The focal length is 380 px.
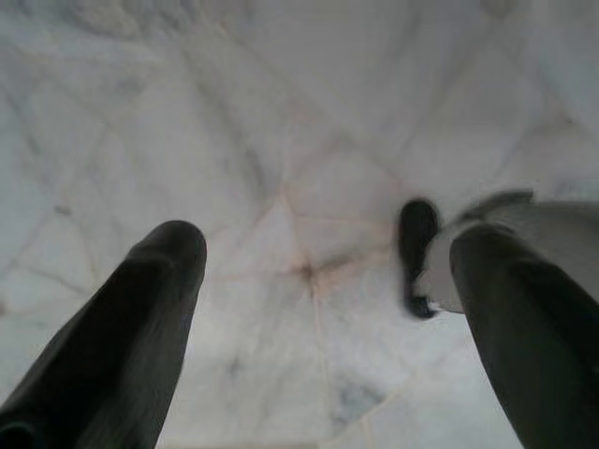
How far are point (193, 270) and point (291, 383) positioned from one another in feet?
1.983

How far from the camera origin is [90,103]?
2.096 feet

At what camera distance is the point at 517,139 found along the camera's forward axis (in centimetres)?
59.0

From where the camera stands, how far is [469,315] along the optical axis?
0.308ft

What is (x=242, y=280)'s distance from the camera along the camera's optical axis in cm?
63.3

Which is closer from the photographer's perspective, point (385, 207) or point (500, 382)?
point (500, 382)

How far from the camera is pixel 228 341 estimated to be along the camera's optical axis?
64.2cm

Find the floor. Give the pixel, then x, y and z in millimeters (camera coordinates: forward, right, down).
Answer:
(280, 123), at (613, -35, -161)

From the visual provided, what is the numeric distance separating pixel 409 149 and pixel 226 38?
1.127 ft

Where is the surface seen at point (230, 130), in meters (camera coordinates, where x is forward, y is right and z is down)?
(0.621, -0.117, -0.151)

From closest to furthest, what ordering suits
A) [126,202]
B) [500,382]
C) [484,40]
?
[500,382], [484,40], [126,202]

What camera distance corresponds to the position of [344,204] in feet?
2.008

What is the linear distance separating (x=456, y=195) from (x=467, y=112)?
0.423 ft

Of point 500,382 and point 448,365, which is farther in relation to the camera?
point 448,365

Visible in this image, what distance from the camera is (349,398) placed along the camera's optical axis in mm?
630

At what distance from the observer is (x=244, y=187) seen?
625mm

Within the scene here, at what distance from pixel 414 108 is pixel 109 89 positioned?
0.500 m

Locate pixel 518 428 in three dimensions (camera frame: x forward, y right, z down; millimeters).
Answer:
(74, 42, 40)
